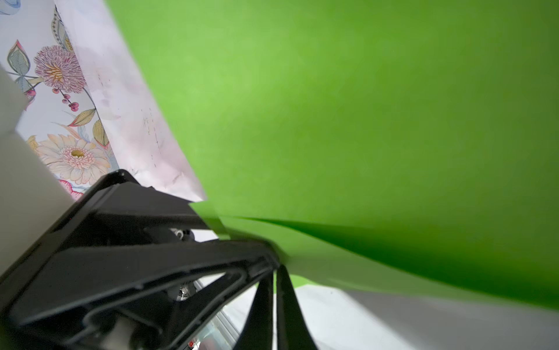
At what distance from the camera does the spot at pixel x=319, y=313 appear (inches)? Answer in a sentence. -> From the viewpoint of this photo, the spot at pixel x=319, y=313 is 4.2 in away.
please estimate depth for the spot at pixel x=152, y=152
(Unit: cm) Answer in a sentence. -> The distance from the camera to the spot at pixel x=152, y=152 is 23.4 cm.
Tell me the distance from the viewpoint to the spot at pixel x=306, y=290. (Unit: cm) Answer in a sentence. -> Looking through the camera, the spot at pixel x=306, y=290 is about 10.8 cm away.
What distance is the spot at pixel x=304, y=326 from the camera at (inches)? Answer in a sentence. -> The distance from the camera to the spot at pixel x=304, y=326 is 2.4 in.
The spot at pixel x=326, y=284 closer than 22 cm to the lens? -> yes
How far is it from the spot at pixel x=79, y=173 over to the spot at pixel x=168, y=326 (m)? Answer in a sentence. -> The segment joining the spot at pixel x=79, y=173 and the spot at pixel x=168, y=326 has a length of 0.608 m.
